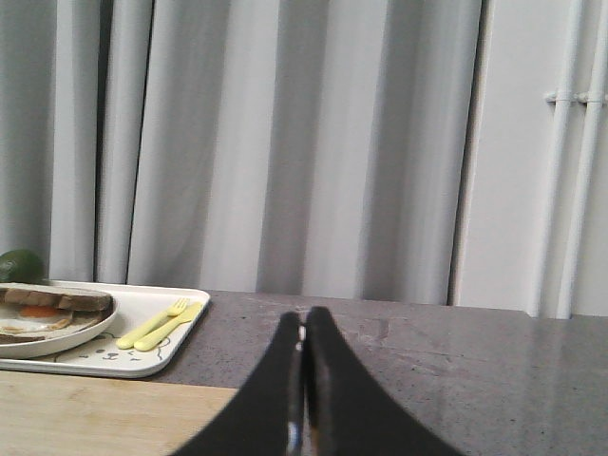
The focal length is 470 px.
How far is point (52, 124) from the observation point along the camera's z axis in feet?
2.609

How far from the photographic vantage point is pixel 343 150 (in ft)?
2.577

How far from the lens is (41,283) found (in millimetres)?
722

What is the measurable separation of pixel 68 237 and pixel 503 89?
74.5 cm

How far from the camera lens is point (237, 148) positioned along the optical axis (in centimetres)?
79.1

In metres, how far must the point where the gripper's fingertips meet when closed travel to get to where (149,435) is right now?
0.317

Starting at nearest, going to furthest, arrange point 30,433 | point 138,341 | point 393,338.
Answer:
point 30,433
point 138,341
point 393,338

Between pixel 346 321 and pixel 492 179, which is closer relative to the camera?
pixel 346 321

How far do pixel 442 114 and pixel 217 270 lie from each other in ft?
1.539

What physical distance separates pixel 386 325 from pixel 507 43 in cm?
47.1

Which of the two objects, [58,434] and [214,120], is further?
[214,120]

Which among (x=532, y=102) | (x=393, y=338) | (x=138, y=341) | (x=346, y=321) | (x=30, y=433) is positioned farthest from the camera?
(x=532, y=102)

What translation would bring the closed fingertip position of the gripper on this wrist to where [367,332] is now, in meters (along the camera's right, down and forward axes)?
(0.090, 0.129, 0.540)

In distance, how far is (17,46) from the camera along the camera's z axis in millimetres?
766

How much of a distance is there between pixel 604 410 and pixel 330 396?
1.767ft

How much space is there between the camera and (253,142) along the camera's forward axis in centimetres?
78.4

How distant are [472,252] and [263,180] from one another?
14.40 inches

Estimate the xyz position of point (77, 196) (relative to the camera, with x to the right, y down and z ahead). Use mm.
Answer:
(-367, -34, 773)

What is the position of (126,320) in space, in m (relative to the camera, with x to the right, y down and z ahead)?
(-0.237, 0.140, 0.639)

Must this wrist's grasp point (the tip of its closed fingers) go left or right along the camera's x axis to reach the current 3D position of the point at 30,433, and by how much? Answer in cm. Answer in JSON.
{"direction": "left", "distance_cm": 21.3}

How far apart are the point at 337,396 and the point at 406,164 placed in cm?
74.5

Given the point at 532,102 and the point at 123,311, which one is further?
the point at 532,102

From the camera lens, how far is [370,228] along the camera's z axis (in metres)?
0.798

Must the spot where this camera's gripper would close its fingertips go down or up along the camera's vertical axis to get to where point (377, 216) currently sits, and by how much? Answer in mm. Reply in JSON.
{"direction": "up", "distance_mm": 34}

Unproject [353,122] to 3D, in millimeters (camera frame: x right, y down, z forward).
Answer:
(88, -158, 777)

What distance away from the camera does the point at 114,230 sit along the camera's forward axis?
2.593 ft

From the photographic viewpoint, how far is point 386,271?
812 mm
